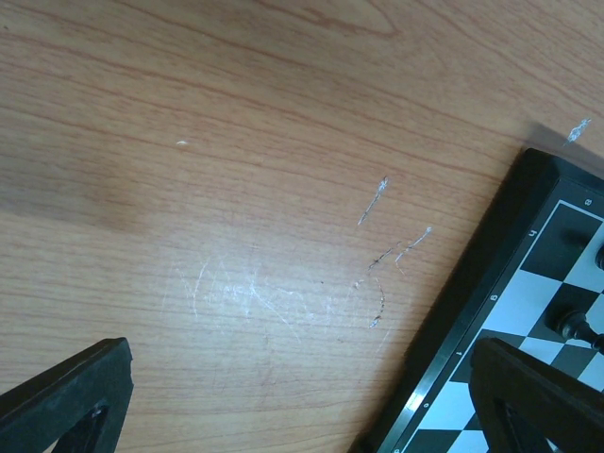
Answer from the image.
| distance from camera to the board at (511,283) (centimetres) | 16.0 |
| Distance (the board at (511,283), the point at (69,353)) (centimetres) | 17.9 |
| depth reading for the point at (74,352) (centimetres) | 13.3 |
